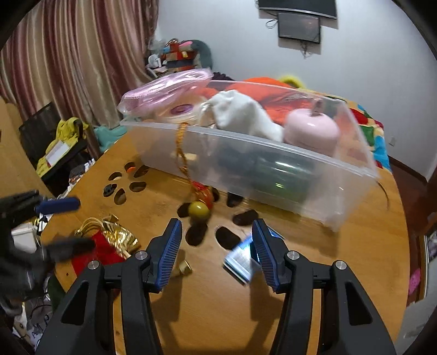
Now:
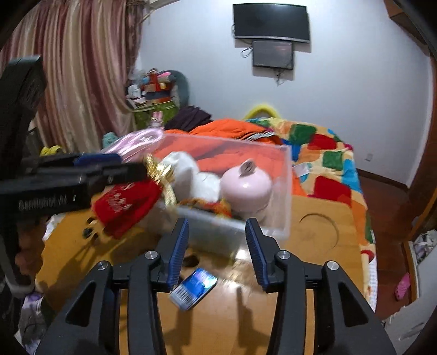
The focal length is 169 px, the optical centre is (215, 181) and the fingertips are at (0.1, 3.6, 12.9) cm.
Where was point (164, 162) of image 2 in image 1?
[216, 99]
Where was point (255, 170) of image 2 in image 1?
[322, 113]
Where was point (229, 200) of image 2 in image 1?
[297, 139]
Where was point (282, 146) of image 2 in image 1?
[336, 100]
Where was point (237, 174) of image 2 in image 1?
[305, 113]
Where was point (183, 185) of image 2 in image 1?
[244, 119]
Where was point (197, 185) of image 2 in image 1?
[262, 118]
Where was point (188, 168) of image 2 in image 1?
[249, 102]
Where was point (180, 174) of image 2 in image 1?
[240, 108]
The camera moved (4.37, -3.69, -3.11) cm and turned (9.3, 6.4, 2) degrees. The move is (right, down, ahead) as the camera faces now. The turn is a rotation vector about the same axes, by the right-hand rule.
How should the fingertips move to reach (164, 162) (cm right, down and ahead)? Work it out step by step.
In image 1: (216, 99)
Lens distortion: too large to triangulate
Depth ≈ 21.2 cm
Right of the camera ≈ -6.5 cm
Down from the camera ≈ -2.5 cm
Offset = (right, down, depth) - fingertips = (-6.5, -2.5, 21.2) - (0.1, 3.6, 12.9) = (-6.6, -6.1, 8.3) cm
Would closing now pinch that exact spot? no
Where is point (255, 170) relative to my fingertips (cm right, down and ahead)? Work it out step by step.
In image 1: (322, 113)
Lens distortion: too large to triangulate
Depth ≈ 18.9 cm
Right of the camera = (x - centre x) · depth / focal length = (255 - 215) · 18.9 / 169 = 4.5 cm
Down from the camera = (y - centre y) · depth / focal length = (170 - 181) · 18.9 / 169 = -1.2 cm
Offset = (right, down, depth) - fingertips = (4.5, -1.2, 18.9) - (0.1, 3.6, 12.9) = (4.4, -4.8, 6.0) cm
Would closing now pinch that exact spot? no
